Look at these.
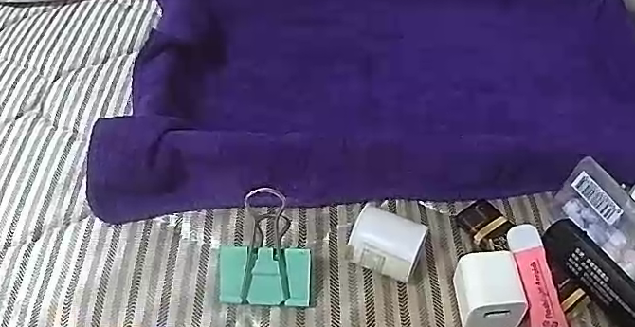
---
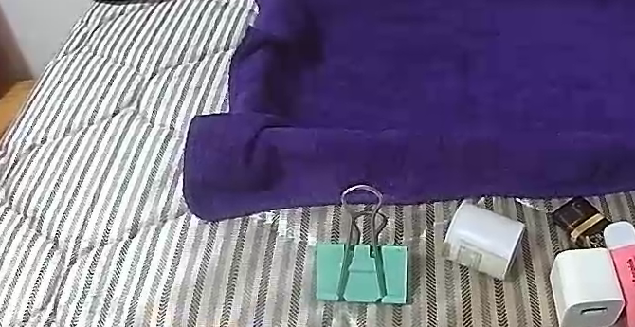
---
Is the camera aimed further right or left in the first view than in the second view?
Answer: right
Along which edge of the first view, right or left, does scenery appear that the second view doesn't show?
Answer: right
